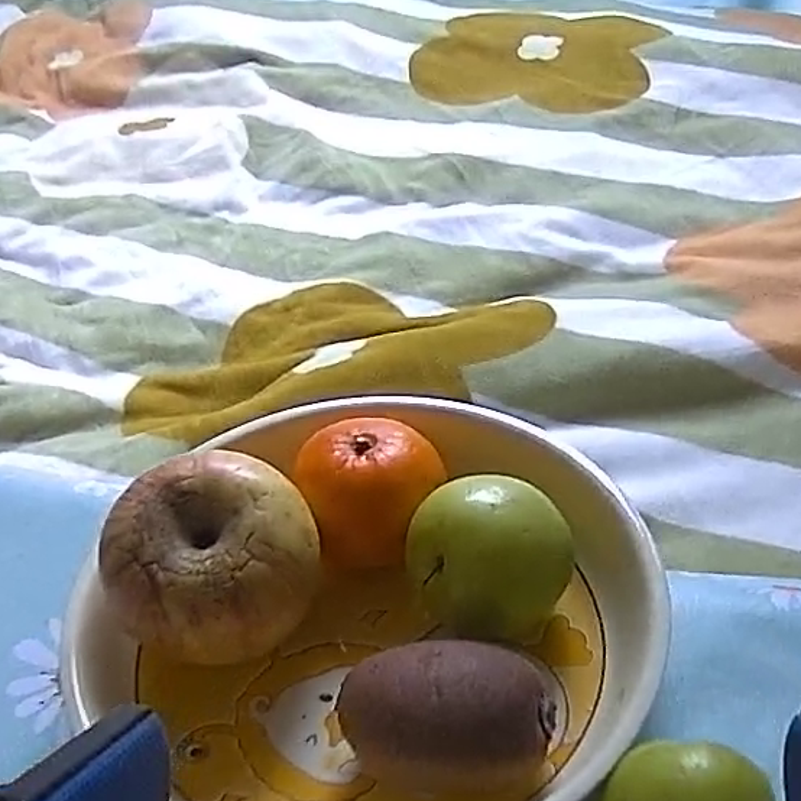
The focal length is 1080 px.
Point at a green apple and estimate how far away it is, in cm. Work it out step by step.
Location: (490, 554)
Opposite edges: (407, 540), (572, 575)
Size in the image = sqrt((572 - 407)^2 + (575 - 540)^2) = 169 px
Real size: about 5.5 cm
Distance = focal length * real size / size in the image = 1080 * 5.5 / 169 = 35.1 cm
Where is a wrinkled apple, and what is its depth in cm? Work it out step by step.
Location: (207, 561)
Opposite edges: (100, 580), (318, 542)
Size in the image = sqrt((318 - 100)^2 + (580 - 542)^2) = 221 px
Real size: about 7.2 cm
Distance = focal length * real size / size in the image = 1080 * 7.2 / 221 = 35.2 cm
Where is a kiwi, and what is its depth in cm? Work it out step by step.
Location: (450, 716)
Opposite edges: (336, 718), (561, 718)
Size in the image = 561 - 336 = 225 px
Real size: about 6.9 cm
Distance = focal length * real size / size in the image = 1080 * 6.9 / 225 = 33.1 cm
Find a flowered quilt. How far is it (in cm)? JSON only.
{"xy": [454, 200], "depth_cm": 94.1}
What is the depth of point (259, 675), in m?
0.36
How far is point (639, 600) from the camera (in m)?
0.35
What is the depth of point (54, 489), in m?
0.44
